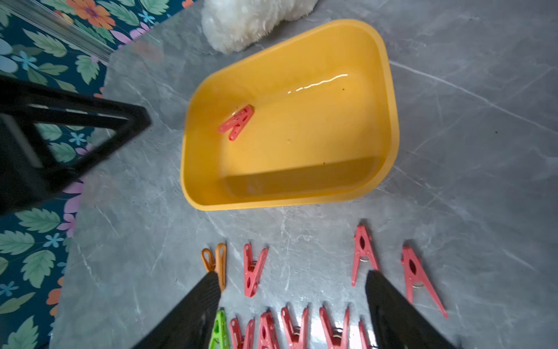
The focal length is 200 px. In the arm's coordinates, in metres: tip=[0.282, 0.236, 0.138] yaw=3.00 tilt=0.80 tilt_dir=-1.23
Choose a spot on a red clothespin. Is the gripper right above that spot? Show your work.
Red clothespin: pixel (415, 275)
Spot straight below the gripper: (340, 248)
Error right in the picture: about 0.066 m
Error up in the picture: about -0.016 m
Picture right, in the arm's axes = (cos(yaw), sin(yaw)) = (cos(3.00), sin(3.00)) = (-0.990, 0.141)
Picture up, in the arm's axes = (-sin(yaw), cos(yaw)) = (-0.141, -0.990)
Move = error right * picture right + error up * picture up = 0.066 * (-0.990, 0.141) + (-0.016) * (-0.141, -0.990) = (-0.063, 0.025) m
New position = tip + move = (0.282, 0.236) + (-0.063, 0.025) = (0.219, 0.261) m
Length of the move = sqrt((-0.063)^2 + 0.025^2) = 0.068 m
Lined up (within 0.02 m)? 0.068 >= 0.02, so no
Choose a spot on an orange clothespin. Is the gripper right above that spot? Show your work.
Orange clothespin: pixel (221, 263)
Spot straight below the gripper: (340, 248)
Error right in the picture: about -0.155 m
Error up in the picture: about -0.027 m
Picture right, in the arm's axes = (cos(yaw), sin(yaw)) = (cos(3.00), sin(3.00)) = (-0.990, 0.141)
Picture up, in the arm's axes = (-sin(yaw), cos(yaw)) = (-0.141, -0.990)
Move = error right * picture right + error up * picture up = -0.155 * (-0.990, 0.141) + (-0.027) * (-0.141, -0.990) = (0.157, 0.005) m
New position = tip + move = (0.282, 0.236) + (0.157, 0.005) = (0.439, 0.241) m
Length of the move = sqrt(0.157^2 + 0.005^2) = 0.157 m
Lined up (within 0.02 m)? 0.157 >= 0.02, so no
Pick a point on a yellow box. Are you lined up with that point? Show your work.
Yellow box: pixel (312, 150)
Spot straight below the gripper: (340, 248)
Error right in the picture: about -0.027 m
Error up in the picture: about 0.105 m
Picture right, in the arm's axes = (cos(yaw), sin(yaw)) = (cos(3.00), sin(3.00)) = (-0.990, 0.141)
Picture up, in the arm's axes = (-sin(yaw), cos(yaw)) = (-0.141, -0.990)
Move = error right * picture right + error up * picture up = -0.027 * (-0.990, 0.141) + 0.105 * (-0.141, -0.990) = (0.012, -0.108) m
New position = tip + move = (0.282, 0.236) + (0.012, -0.108) = (0.294, 0.128) m
Length of the move = sqrt(0.012^2 + (-0.108)^2) = 0.109 m
Lined up (within 0.02 m)? 0.109 >= 0.02, so no
